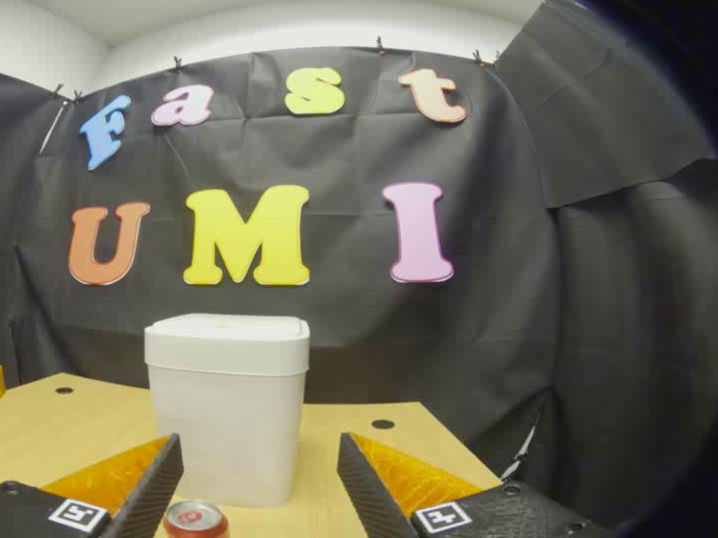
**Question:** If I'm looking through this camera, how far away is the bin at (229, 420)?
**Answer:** around 31.2 centimeters

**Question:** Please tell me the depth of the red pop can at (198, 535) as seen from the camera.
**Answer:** around 16.6 centimeters

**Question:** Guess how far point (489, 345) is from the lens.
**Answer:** around 83.2 centimeters

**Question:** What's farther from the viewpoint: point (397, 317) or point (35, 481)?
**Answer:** point (397, 317)

